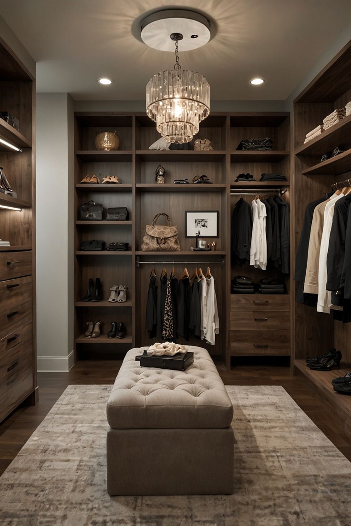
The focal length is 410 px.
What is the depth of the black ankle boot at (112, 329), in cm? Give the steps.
Endpoints: (113, 321), (110, 338)
Physical size ≈ 19.4 cm
Size in the image = √((113 - 110)² + (338 - 321)²) = 17 px
Depth = focal length · physical size / size in the image = 410 · 19.4 / 17 = 467.9 cm
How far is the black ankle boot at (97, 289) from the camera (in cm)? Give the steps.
Endpoints: (99, 278), (96, 301)
Physical size ≈ 27.3 cm
Size in the image = √((99 - 96)² + (301 - 278)²) = 23 px
Depth = focal length · physical size / size in the image = 410 · 27.3 / 23 = 486.7 cm
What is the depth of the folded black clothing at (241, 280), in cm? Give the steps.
Endpoints: (231, 281), (253, 282)
Physical size ≈ 23.9 cm
Size in the image = √((253 - 231)² + (282 - 281)²) = 22 px
Depth = focal length · physical size / size in the image = 410 · 23.9 / 22 = 445.4 cm
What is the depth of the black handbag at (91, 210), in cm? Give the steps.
Endpoints: (79, 210), (103, 210)
Physical size ≈ 26.9 cm
Size in the image = 103 - 79 = 24 px
Depth = focal length · physical size / size in the image = 410 · 26.9 / 24 = 459.5 cm
